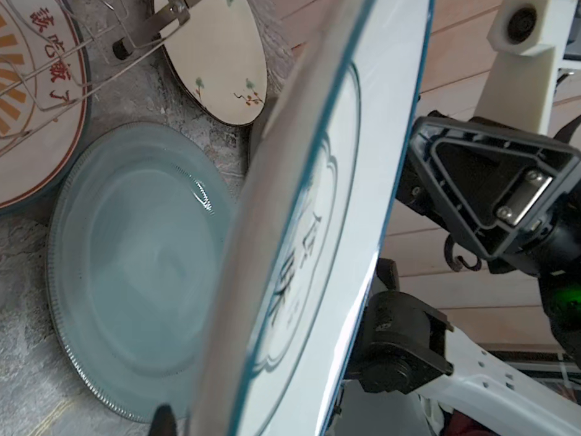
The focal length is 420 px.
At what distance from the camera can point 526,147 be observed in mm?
247

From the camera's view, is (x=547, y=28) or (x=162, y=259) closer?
(x=547, y=28)

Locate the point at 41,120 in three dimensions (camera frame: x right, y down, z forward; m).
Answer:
(-0.171, -0.063, 0.254)

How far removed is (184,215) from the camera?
1.215 ft

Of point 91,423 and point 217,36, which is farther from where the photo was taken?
point 217,36

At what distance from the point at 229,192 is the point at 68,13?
0.214 m

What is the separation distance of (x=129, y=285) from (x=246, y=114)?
245mm

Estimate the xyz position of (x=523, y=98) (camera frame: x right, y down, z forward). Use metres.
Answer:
(0.135, -0.068, 0.287)

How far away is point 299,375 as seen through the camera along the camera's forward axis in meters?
0.186

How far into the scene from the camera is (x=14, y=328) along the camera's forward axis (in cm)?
23.2

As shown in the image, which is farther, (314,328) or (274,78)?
(274,78)

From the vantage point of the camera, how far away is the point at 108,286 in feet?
0.950

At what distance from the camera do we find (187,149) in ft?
1.218

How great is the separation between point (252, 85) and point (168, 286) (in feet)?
0.882

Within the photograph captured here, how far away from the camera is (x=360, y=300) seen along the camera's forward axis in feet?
0.768

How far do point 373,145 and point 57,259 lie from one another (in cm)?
19.7

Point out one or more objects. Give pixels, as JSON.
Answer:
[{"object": "white green-rimmed plate", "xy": [332, 191]}]

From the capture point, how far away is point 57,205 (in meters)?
0.246
